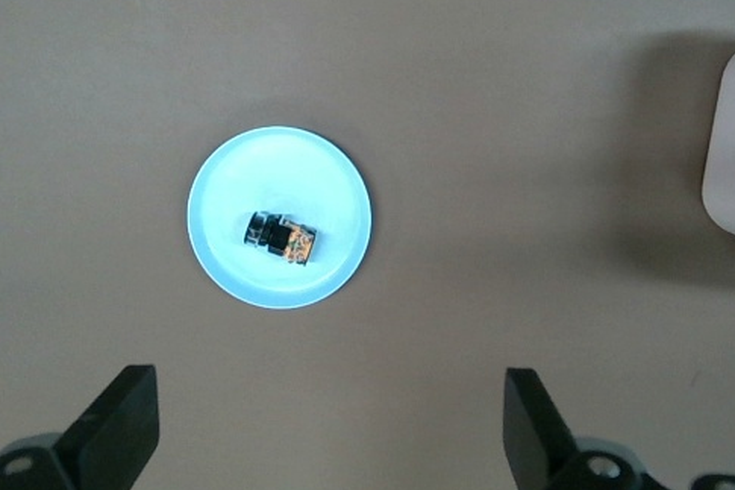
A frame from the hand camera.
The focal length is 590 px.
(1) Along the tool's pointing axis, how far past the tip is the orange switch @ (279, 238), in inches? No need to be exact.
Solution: Roughly 16 in.
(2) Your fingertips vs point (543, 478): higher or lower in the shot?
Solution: Higher.
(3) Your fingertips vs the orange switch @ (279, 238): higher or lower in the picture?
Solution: Lower.
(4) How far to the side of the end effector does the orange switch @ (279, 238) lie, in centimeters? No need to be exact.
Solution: Left 8 cm.
